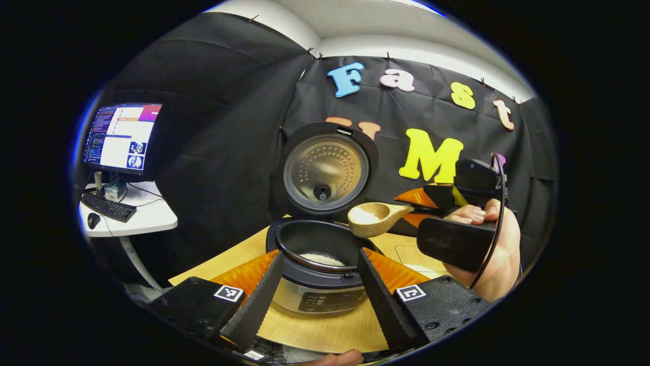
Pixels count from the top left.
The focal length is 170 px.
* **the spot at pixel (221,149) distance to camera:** 70.4 centimetres
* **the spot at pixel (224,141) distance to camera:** 70.8 centimetres
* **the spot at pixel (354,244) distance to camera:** 33.1 centimetres
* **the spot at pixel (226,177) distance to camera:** 76.1 centimetres
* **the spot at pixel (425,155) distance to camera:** 69.0 centimetres
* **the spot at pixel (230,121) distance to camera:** 69.8 centimetres
